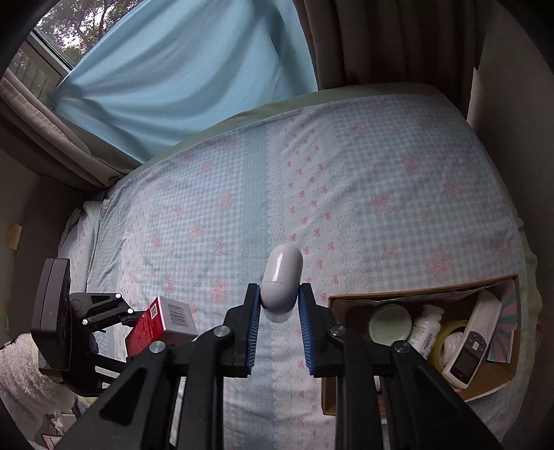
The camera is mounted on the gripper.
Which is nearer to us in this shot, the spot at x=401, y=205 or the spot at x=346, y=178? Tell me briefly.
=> The closer one is the spot at x=401, y=205.
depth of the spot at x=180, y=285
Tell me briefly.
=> 0.483 meters or so.
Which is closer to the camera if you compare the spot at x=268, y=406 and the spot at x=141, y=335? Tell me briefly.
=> The spot at x=141, y=335 is the nearer one.
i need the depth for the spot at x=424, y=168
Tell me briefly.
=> 0.356 meters, roughly.
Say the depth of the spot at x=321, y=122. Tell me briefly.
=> 0.491 meters or so.
